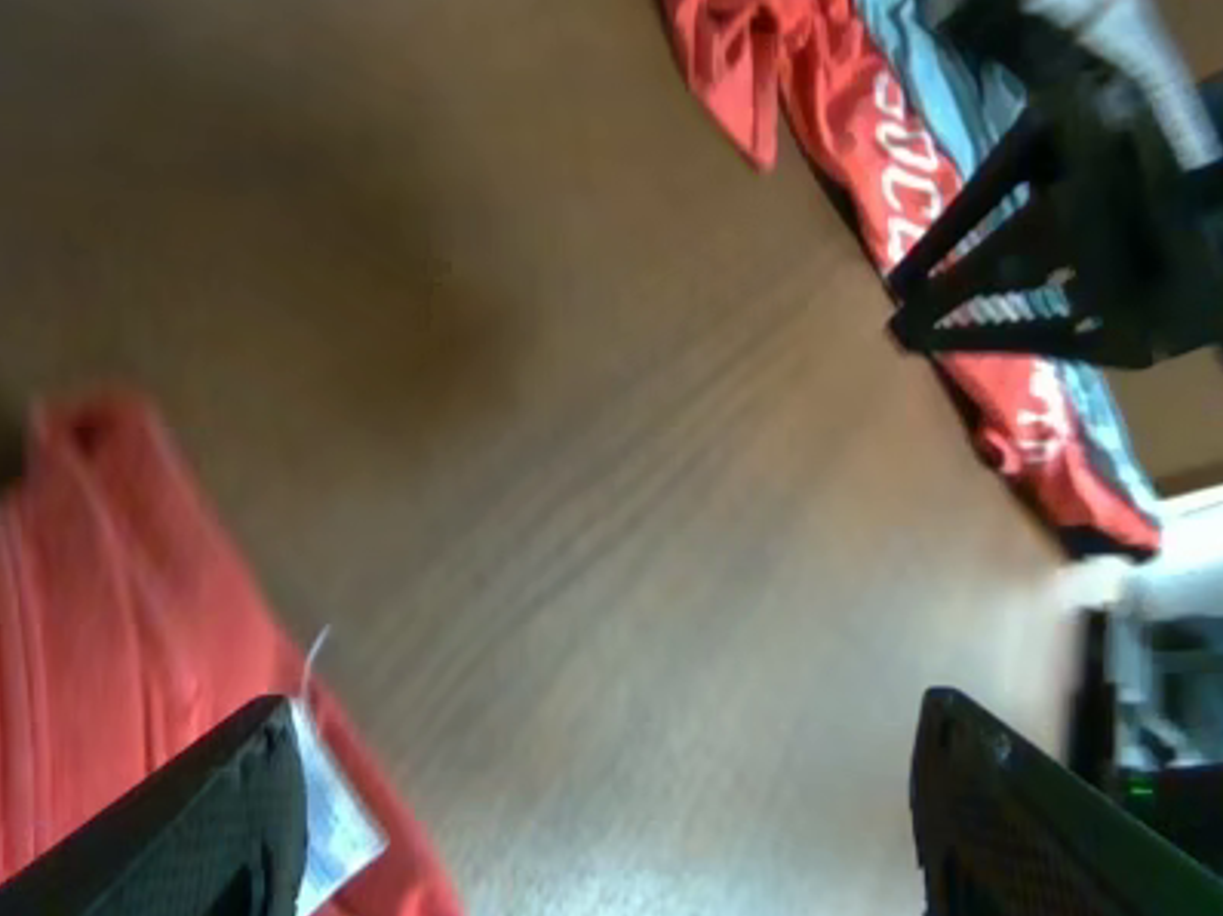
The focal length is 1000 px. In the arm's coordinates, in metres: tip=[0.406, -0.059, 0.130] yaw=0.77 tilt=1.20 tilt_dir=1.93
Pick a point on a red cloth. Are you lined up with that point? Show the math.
Red cloth: at (1, 668)
Spot straight below the gripper: (51, 870)
Error right in the picture: about -0.019 m
Error up in the picture: about 0.032 m
Picture right, in the arm's axes = (cos(yaw), sin(yaw)) = (cos(0.77), sin(0.77)) = (0.718, 0.696)
Picture up, in the arm's axes = (-sin(yaw), cos(yaw)) = (-0.696, 0.718)
Move = error right * picture right + error up * picture up = -0.019 * (0.718, 0.696) + 0.032 * (-0.696, 0.718) = (-0.036, 0.010) m
New position = tip + move = (0.406, -0.059) + (-0.036, 0.010) = (0.370, -0.049) m
Distance to move = sqrt((-0.036)^2 + 0.010^2) = 0.037 m
Lined up (within 0.02 m)? 0.037 >= 0.02, so no
